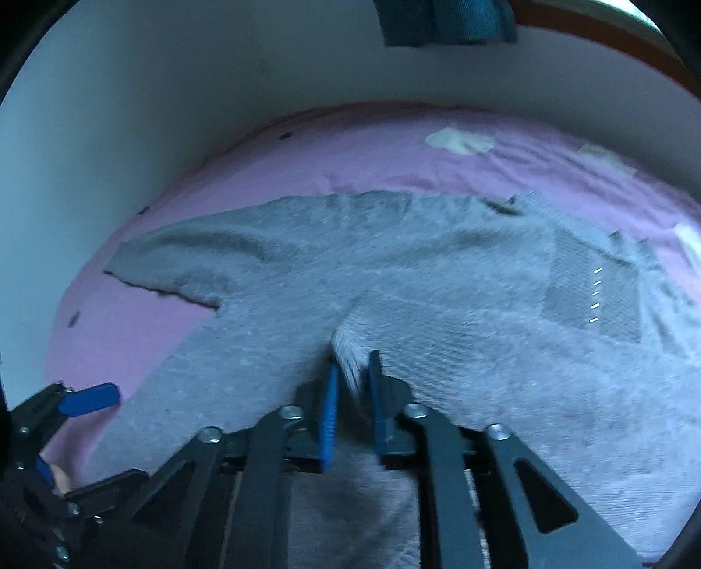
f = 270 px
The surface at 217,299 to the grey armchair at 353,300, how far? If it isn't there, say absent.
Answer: absent
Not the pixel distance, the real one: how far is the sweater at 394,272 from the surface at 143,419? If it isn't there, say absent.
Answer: 20.7 cm.
